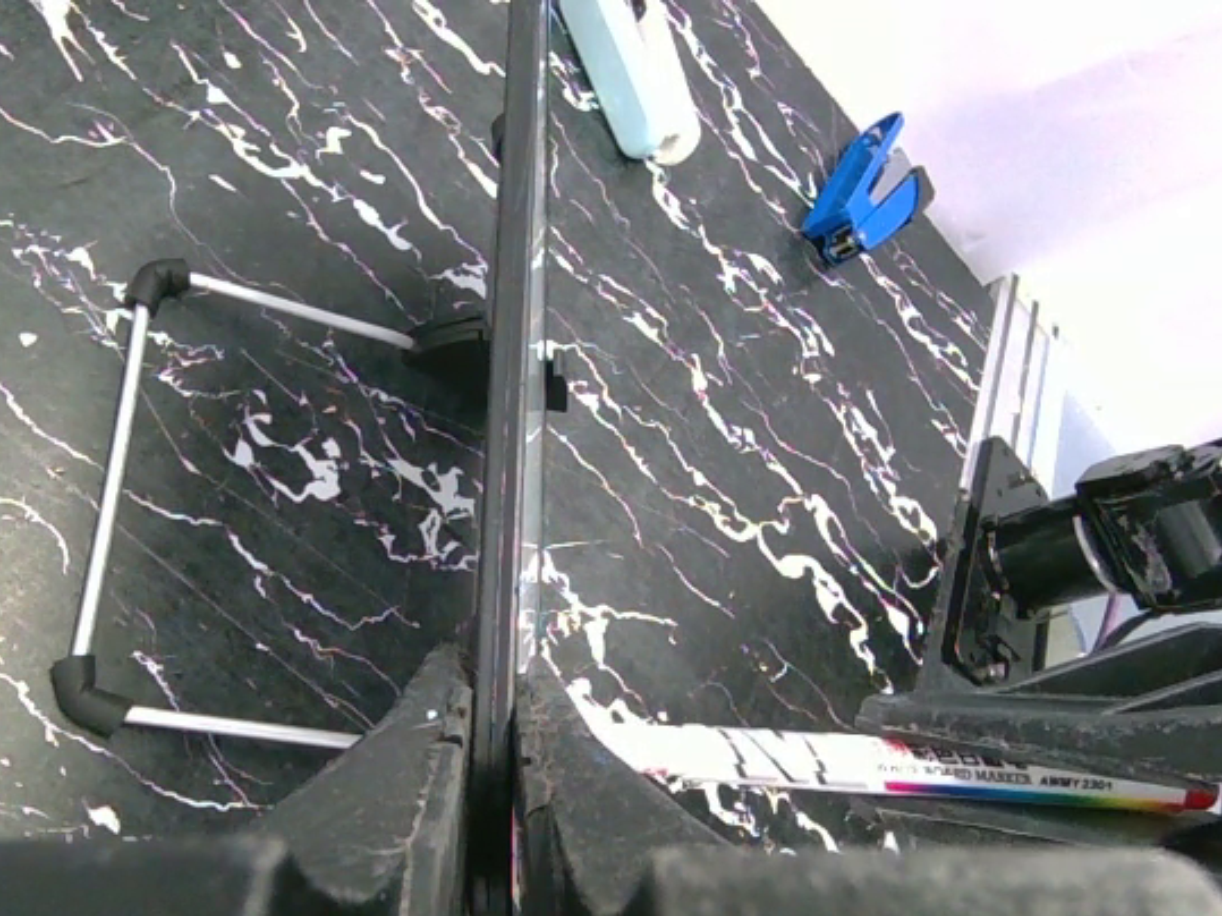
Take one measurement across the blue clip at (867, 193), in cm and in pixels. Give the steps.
Real span ≈ 6.0 cm
Edge pixels: (839, 160), (898, 229)
Apparent span = sqrt((898 - 839)^2 + (229 - 160)^2) = 91 px
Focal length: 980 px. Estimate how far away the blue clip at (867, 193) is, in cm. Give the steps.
Depth = focal length * real span / apparent span = 980 * 6.0 / 91 = 64.6 cm
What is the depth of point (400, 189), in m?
0.41
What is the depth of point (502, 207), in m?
0.16
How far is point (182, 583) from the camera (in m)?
0.30
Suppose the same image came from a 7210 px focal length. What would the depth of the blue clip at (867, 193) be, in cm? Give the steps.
Depth = focal length * real span / apparent span = 7210 * 6.0 / 91 = 475.4 cm
